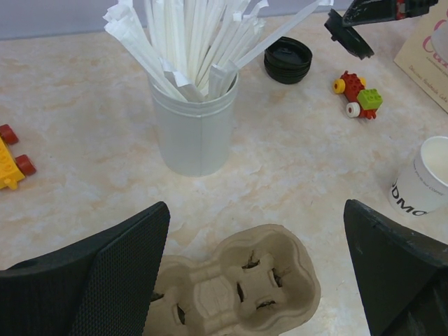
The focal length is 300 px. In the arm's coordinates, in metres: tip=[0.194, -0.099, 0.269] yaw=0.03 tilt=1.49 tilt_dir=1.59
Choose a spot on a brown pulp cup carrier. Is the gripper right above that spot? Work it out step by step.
Brown pulp cup carrier: pixel (246, 293)
Spot straight below the gripper: (230, 292)
Offset right in the image ≈ 0.019 m
Offset up in the image ≈ 0.008 m
Image right, in the arm's axes = (cos(yaw), sin(yaw)) = (cos(0.03), sin(0.03)) = (1.000, 0.030)
Image up, in the arm's axes = (-sin(yaw), cos(yaw)) = (-0.030, 1.000)
Move = offset right × image right + offset up × image up = 0.019 × (1.000, 0.030) + 0.008 × (-0.030, 1.000) = (0.019, 0.009) m
Goal = tip + move = (0.194, -0.099) + (0.019, 0.009) = (0.213, -0.090) m
Distance to move = √(0.019² + 0.009²) = 0.021 m
Lined up (within 0.02 m)? 0.021 ≥ 0.02, so no
